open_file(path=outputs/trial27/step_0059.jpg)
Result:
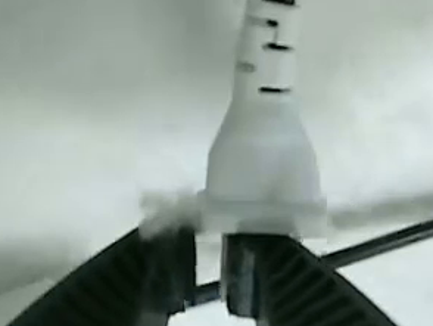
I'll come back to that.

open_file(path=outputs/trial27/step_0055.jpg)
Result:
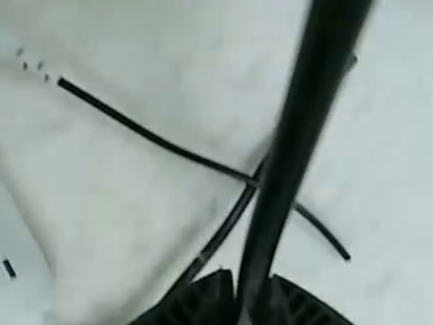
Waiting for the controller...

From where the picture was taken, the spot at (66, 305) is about 221 millimeters away.
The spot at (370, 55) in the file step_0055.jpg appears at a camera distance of 239 millimeters.
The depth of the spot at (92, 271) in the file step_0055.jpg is 223 millimeters.
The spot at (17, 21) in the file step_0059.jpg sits 134 millimeters from the camera.
